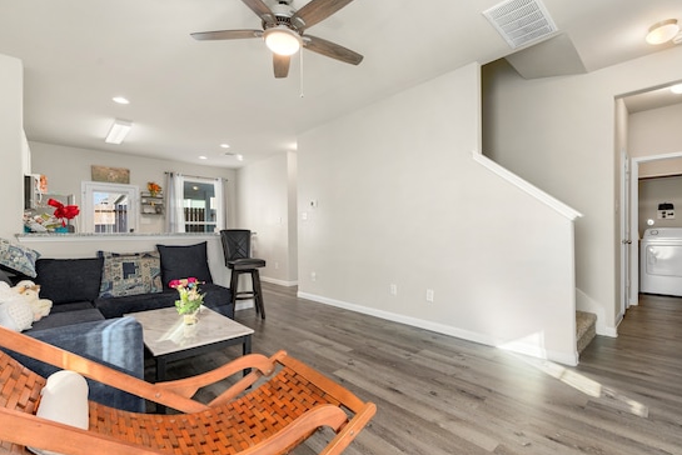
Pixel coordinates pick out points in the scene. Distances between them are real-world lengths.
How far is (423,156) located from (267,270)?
465cm

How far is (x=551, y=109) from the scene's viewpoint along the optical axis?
3.35 m

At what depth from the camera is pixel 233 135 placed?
17.5 feet

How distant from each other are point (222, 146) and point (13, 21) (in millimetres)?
3490

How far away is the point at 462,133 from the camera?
3095 millimetres

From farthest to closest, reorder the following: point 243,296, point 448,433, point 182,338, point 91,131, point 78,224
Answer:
1. point 78,224
2. point 91,131
3. point 243,296
4. point 182,338
5. point 448,433

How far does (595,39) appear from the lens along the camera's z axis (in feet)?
8.40

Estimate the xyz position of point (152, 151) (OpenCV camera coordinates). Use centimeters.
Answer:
(-367, -147, 642)

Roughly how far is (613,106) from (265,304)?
4626 mm

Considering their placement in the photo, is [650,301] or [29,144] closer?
[650,301]

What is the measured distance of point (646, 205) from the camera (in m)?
5.40

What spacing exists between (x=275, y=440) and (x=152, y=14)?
9.45ft

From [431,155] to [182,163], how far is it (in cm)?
606

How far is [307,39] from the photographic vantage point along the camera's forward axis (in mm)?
2211

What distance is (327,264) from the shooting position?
181 inches

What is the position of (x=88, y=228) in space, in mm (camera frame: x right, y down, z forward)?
(-4761, 20, 6251)

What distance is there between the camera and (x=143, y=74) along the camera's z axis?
3.31 metres

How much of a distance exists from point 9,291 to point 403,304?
3137 millimetres

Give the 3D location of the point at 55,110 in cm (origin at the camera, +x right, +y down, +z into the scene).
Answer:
(-365, -150, 430)

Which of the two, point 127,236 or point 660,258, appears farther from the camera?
point 660,258

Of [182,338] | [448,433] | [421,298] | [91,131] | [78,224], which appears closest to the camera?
[448,433]

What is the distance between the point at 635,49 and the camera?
267 cm

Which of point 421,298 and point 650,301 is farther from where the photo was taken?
point 650,301
